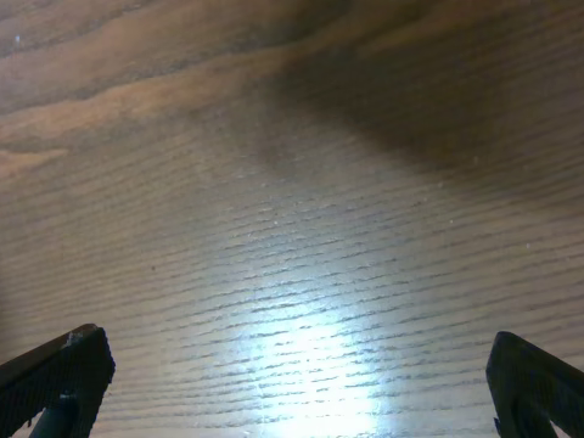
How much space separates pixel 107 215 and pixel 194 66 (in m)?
0.080

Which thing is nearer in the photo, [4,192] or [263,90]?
[263,90]

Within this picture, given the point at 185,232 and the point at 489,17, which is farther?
the point at 185,232

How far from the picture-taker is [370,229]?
0.162 meters

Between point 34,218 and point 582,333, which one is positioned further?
point 34,218

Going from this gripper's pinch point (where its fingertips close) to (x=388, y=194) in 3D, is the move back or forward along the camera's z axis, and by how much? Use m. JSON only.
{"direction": "forward", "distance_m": 0.063}

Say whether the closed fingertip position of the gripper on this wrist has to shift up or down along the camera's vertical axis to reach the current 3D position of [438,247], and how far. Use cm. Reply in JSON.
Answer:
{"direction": "up", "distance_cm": 2.3}

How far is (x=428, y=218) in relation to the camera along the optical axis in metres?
0.157

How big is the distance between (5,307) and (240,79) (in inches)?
6.72

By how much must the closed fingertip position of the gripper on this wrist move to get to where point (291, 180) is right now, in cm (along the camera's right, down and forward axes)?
(0.0, -5.0, 7.0)

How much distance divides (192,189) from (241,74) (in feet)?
0.174

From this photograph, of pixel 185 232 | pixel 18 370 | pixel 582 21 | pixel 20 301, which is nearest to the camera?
pixel 18 370

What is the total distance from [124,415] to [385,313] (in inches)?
5.65

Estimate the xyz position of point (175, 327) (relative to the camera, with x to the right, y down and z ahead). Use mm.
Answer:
(-55, 52, 187)

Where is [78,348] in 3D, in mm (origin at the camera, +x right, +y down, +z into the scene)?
(-46, 28, 84)

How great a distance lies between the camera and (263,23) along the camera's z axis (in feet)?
0.514

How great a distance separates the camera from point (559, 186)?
5.72 inches

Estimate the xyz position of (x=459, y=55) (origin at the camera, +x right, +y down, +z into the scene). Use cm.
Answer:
(6.2, -6.1, 14.5)

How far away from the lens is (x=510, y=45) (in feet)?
0.462

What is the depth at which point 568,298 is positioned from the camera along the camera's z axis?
0.151 m

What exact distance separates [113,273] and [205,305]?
4.8cm

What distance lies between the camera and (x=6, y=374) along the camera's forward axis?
67 mm

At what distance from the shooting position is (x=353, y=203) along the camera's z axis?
0.530 ft

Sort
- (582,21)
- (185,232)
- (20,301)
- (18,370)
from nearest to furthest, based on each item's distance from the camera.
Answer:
(18,370) → (582,21) → (185,232) → (20,301)

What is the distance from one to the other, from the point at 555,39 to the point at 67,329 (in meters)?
0.247

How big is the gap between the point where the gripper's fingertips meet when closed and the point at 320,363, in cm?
8.7

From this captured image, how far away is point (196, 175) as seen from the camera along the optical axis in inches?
6.80
